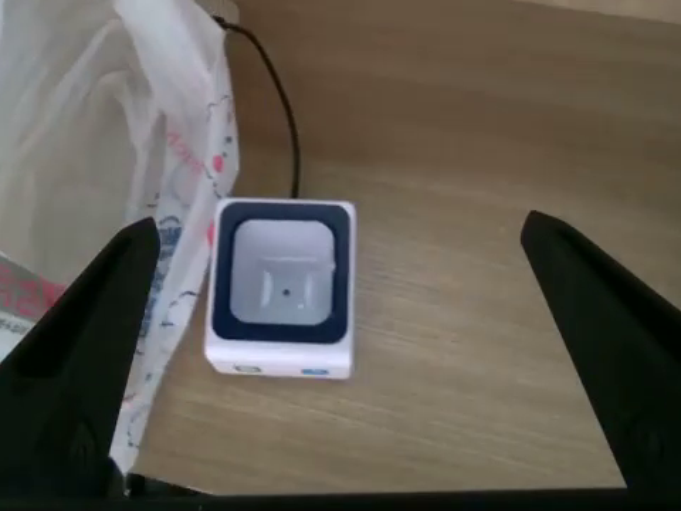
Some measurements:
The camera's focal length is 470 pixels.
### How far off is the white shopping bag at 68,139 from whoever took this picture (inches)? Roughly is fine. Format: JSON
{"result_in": 15}

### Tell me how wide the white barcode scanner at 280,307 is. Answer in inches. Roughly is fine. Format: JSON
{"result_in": 4}

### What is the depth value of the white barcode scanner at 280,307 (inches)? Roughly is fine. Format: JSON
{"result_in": 12}

